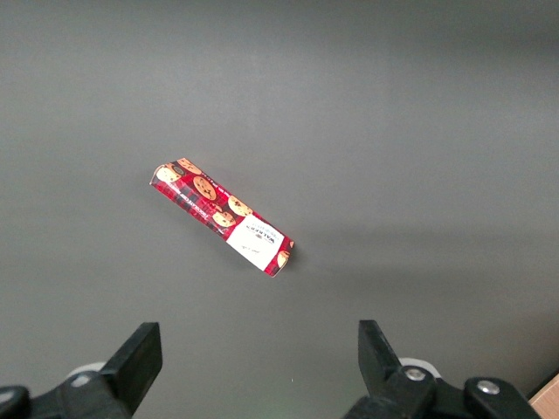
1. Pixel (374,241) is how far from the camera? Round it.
58 cm
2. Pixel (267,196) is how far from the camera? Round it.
56 cm
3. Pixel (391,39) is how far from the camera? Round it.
51 cm
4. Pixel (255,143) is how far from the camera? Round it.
55 cm
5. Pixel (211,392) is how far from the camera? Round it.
65 cm
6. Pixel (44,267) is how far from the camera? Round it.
59 cm
